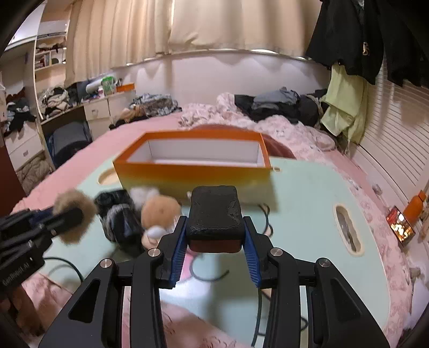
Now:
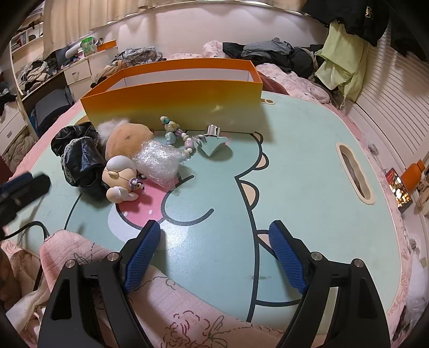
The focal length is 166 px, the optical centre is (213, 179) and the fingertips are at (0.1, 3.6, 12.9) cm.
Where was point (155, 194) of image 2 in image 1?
[185, 258]
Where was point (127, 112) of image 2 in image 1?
[155, 181]
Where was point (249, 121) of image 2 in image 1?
[258, 195]
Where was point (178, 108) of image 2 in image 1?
[200, 183]
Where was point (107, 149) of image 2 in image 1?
[143, 217]
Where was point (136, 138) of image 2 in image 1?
[168, 212]
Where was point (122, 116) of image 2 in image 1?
[151, 185]
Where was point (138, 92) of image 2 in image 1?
[167, 169]
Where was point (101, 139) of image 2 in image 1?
[135, 204]
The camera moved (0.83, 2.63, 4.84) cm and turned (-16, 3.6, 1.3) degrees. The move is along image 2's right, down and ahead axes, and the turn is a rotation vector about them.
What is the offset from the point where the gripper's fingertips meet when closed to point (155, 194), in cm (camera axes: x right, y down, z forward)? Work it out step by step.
Same point in image 1: (185, 258)
Lens distortion: small
Corrected for the turn = (185, 258) rotated by (16, -3.6, -1.3) degrees = (178, 208)
Disparity in x = 178 - 155 = 23 px
Pixels from centre = 178 - 213 = -35 px
Depth = (focal length * move right - pixels from centre * move ahead) / disparity = (166 * 0.83 - (-35) * 4.84) / 23 = (137.78 - (-169.4)) / 23 = 307.18 / 23 = 13.4 cm
Right of the camera: about -4.9 cm
Down from the camera: about 1.3 cm
From the fingertips = (right, down, depth) - fingertips = (-4.9, 1.3, 13.4) - (0.1, 3.6, 12.9) = (-5.0, -2.3, 0.5) cm
Between the fingers? no
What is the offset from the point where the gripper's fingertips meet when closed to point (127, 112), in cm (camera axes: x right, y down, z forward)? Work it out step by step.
Same point in image 1: (155, 181)
Lens distortion: too large to triangulate
Depth by eye: about 17.2 cm
Right of the camera: about -10.6 cm
Down from the camera: about -8.4 cm
From the fingertips = (right, down, depth) - fingertips = (-10.6, -8.4, 17.2) - (0.1, 3.6, 12.9) = (-10.7, -12.0, 4.3) cm
Between the fingers? no
